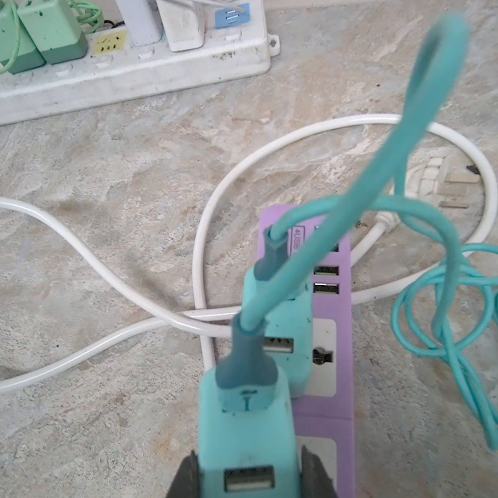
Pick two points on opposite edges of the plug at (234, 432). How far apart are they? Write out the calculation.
True span: about 2.4 cm
Opposite edges: (198, 434), (294, 431)
Span in the image = sqrt((294 - 198)^2 + (434 - 431)^2) = 96 px
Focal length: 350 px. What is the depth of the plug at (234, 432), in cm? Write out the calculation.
Distance from the camera = focal length * true span / span in the image = 350 * 2.4 / 96 = 8.8 cm
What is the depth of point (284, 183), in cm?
26.8
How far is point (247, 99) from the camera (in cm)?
32.4
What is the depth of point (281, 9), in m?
0.388
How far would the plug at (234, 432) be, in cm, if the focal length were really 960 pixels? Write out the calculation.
Distance from the camera = focal length * true span / span in the image = 960 * 2.4 / 96 = 24.0 cm
